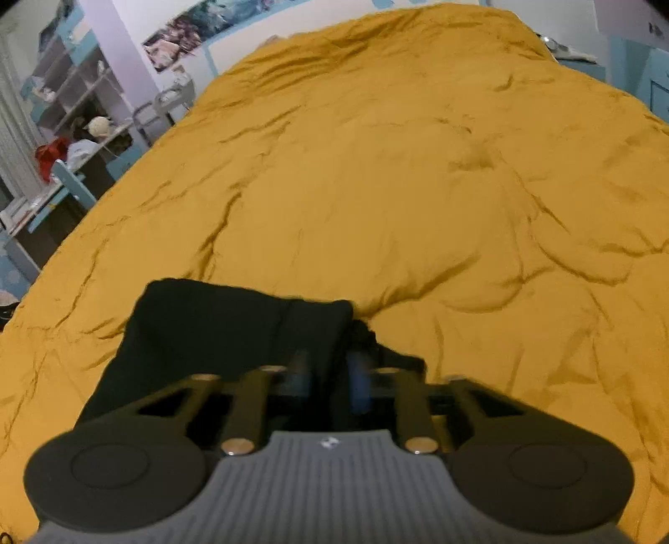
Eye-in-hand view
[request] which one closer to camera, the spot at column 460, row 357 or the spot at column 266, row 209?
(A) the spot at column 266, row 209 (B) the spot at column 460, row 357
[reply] B
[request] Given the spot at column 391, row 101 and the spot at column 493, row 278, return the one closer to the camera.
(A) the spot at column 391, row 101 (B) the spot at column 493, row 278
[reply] B
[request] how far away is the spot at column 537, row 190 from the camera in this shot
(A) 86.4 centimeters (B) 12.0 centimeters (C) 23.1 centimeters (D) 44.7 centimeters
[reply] C
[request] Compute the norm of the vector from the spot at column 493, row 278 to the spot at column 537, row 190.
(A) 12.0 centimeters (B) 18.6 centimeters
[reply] A
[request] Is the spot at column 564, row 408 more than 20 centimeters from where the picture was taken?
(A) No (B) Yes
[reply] A
